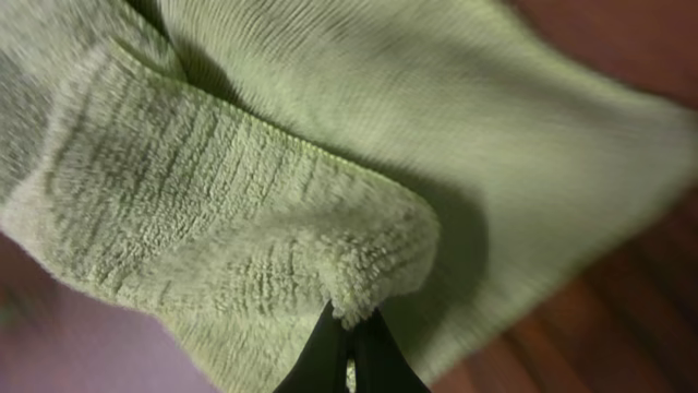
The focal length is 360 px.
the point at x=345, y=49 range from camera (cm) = 10.4
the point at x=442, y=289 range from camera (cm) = 10.9
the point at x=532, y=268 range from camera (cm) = 9.9
